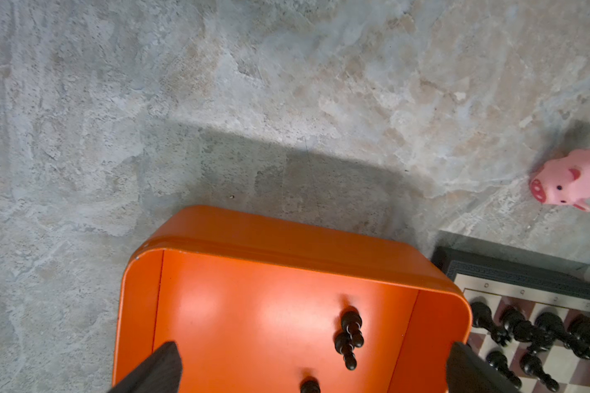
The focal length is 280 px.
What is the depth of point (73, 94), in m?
0.161
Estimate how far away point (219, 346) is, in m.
0.203
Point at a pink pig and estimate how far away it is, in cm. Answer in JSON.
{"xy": [572, 178], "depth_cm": 18.3}
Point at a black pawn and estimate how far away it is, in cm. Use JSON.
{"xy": [311, 392], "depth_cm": 21.3}
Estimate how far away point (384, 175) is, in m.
0.194
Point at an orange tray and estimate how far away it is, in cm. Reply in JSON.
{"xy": [239, 285], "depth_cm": 19.5}
